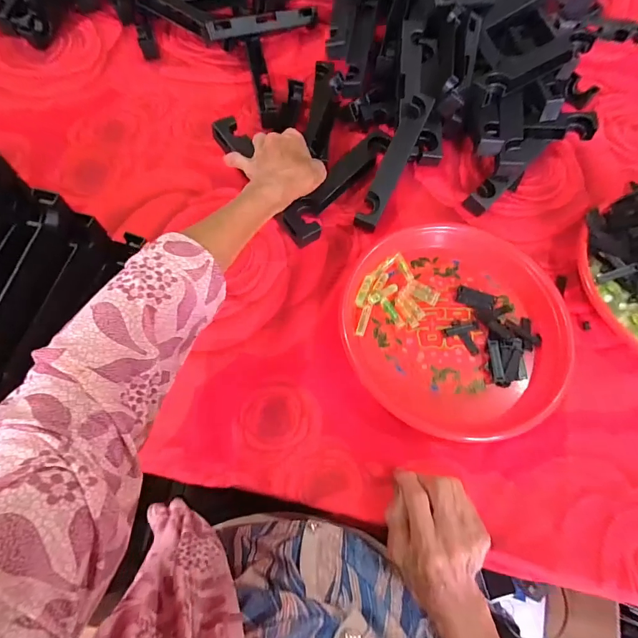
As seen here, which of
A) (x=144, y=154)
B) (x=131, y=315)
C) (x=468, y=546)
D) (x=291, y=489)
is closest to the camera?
(x=131, y=315)

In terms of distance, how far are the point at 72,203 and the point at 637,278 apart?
66.5 centimetres

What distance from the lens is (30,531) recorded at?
156 millimetres

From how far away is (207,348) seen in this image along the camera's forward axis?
0.424 m

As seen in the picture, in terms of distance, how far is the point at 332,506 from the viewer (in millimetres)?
366

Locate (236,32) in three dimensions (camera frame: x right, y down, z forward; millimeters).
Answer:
(-124, -430, 560)

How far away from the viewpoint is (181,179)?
514 millimetres

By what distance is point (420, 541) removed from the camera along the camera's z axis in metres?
0.315

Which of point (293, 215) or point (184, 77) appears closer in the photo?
point (293, 215)

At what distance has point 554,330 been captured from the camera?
424mm

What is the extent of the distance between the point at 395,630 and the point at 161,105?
0.703 m

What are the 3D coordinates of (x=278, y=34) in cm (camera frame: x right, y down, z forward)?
(-6.6, -46.0, 60.6)

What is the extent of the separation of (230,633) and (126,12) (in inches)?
33.34

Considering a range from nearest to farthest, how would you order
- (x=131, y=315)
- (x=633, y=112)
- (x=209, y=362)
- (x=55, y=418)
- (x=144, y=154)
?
(x=55, y=418), (x=131, y=315), (x=209, y=362), (x=144, y=154), (x=633, y=112)

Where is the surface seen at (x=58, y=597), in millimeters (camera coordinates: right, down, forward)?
(-105, 113, 152)

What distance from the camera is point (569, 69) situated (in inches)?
22.11

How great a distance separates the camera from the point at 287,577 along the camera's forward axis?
316mm

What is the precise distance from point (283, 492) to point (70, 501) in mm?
228

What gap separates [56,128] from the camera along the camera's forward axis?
50.9cm

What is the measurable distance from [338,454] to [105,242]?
333 millimetres

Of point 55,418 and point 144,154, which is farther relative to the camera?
point 144,154

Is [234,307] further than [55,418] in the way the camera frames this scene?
Yes

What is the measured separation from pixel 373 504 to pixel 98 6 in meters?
0.854
